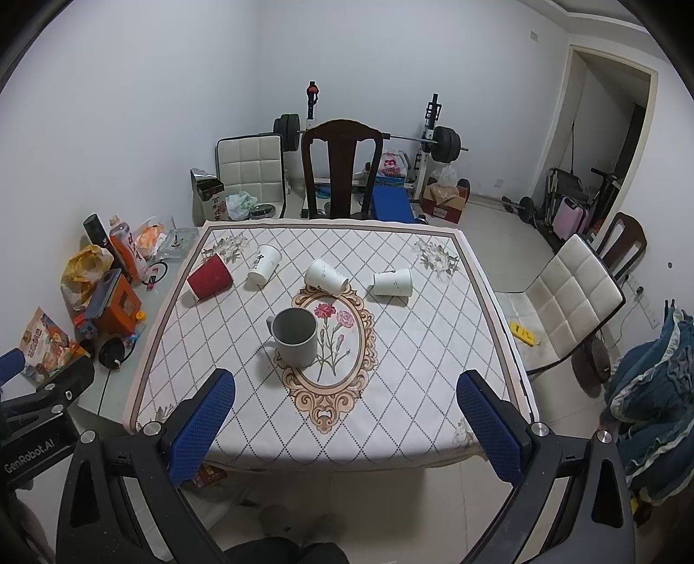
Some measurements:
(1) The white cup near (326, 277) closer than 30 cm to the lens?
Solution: no
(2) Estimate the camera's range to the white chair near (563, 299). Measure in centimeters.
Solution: I'd estimate 88.0 cm.
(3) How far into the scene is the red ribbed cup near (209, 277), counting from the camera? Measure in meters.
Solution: Its depth is about 0.599 m.
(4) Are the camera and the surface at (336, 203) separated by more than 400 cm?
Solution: no
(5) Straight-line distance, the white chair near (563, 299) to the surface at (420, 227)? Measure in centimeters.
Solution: Approximately 73.5 cm.
